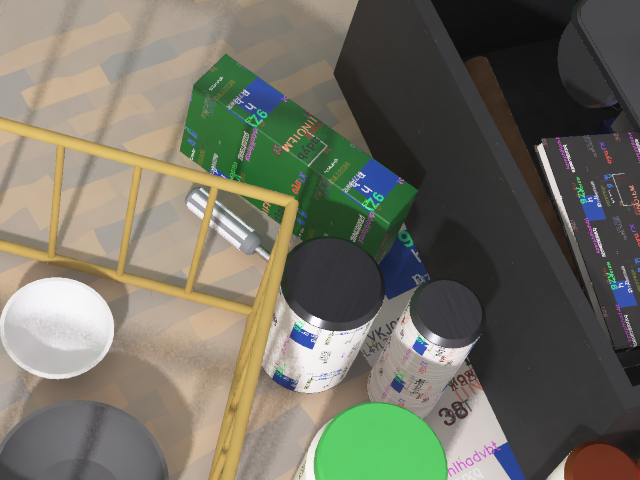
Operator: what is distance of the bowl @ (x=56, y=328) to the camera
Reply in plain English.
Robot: Its depth is about 1.042 m.
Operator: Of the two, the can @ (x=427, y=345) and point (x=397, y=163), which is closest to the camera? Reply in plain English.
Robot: Should be the can @ (x=427, y=345).
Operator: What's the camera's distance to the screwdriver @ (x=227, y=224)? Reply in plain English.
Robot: The camera is 1.099 m from the screwdriver @ (x=227, y=224).
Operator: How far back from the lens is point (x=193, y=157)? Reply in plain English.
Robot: The depth is 1.139 m.
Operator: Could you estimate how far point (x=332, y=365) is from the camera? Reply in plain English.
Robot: Its depth is about 1.020 m.
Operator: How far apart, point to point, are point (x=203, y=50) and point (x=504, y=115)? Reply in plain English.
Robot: ~0.256 m
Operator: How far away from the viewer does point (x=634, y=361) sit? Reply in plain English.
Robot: Point (x=634, y=361) sits about 1.107 m away.
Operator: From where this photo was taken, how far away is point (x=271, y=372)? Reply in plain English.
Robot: It's about 1.050 m away.
